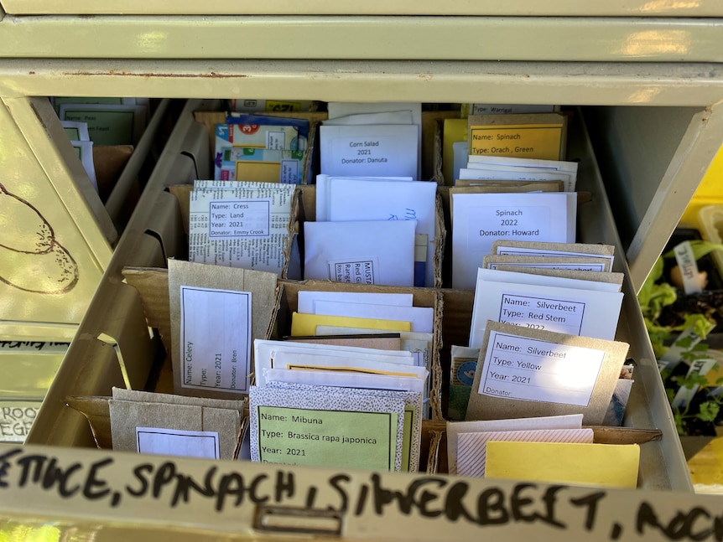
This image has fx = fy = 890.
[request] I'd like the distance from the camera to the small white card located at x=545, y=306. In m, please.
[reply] Roughly 0.72 meters.
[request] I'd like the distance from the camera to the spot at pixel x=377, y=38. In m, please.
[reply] Roughly 0.62 meters.
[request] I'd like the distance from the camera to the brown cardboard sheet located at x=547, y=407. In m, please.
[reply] Roughly 0.71 meters.
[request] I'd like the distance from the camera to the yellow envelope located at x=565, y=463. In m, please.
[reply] Roughly 0.65 meters.
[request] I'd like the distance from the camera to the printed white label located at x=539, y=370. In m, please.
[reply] Roughly 0.69 meters.
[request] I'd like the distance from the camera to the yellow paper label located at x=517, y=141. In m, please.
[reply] Roughly 0.87 meters.
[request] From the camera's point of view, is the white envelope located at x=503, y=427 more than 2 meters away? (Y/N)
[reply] N.
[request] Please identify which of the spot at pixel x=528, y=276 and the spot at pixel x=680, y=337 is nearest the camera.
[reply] The spot at pixel x=528, y=276.
